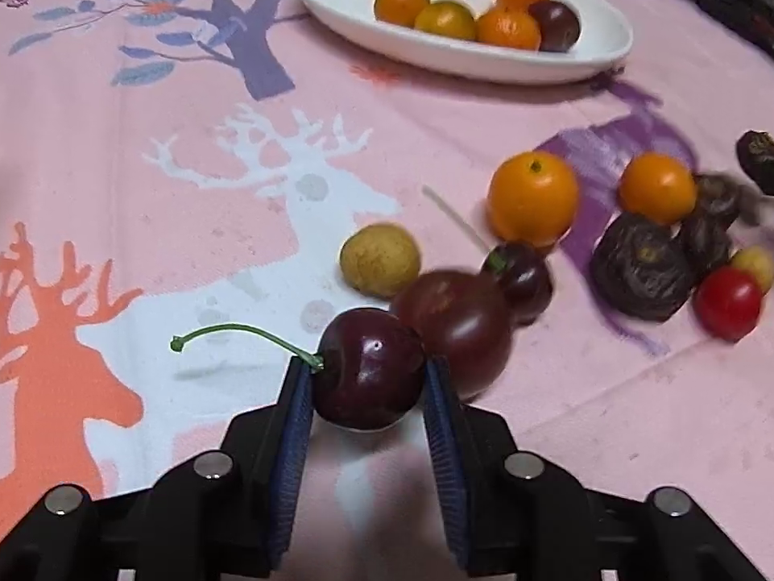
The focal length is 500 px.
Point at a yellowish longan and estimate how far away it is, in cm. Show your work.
Position in the image: (379, 259)
Endpoints: (352, 288), (408, 231)
Apparent span = sqrt((408 - 352)^2 + (288 - 231)^2) = 80 px
True span ≈ 2.7 cm
Depth = focal length * true span / apparent span = 500 * 2.7 / 80 = 16.9 cm
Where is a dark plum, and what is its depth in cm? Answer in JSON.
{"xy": [556, 25], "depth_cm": 28.7}
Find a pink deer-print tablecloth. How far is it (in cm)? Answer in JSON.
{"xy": [51, 172], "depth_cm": 20.4}
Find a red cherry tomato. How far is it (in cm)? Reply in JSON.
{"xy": [728, 303], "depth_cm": 16.0}
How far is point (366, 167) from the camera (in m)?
0.221
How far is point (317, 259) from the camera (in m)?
0.185
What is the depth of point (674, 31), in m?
0.398
